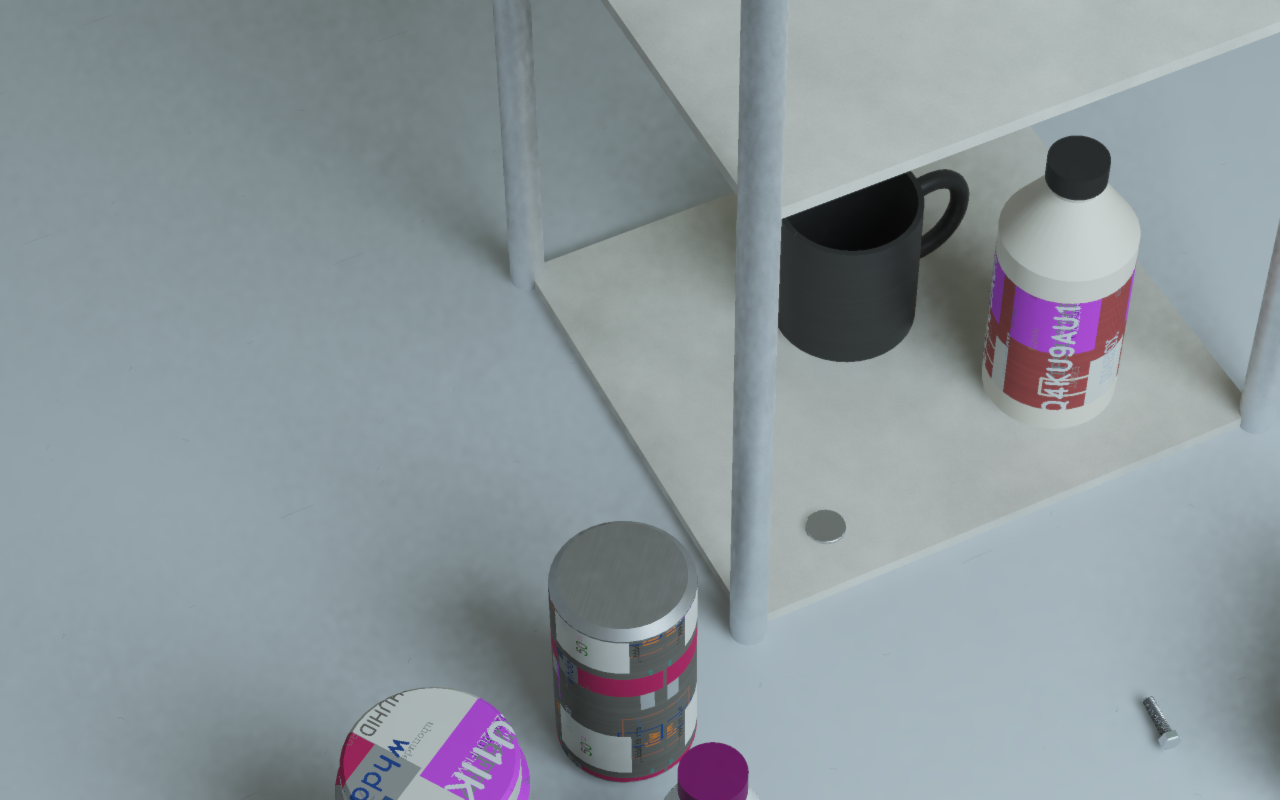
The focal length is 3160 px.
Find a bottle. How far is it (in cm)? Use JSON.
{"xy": [1060, 291], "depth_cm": 150.6}
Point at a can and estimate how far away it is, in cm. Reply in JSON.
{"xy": [624, 650], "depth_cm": 137.7}
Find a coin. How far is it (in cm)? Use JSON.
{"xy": [825, 526], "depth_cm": 154.7}
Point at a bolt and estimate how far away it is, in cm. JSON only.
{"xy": [1161, 724], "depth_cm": 147.4}
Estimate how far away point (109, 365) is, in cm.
162.8
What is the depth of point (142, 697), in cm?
149.8
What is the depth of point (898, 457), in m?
1.576
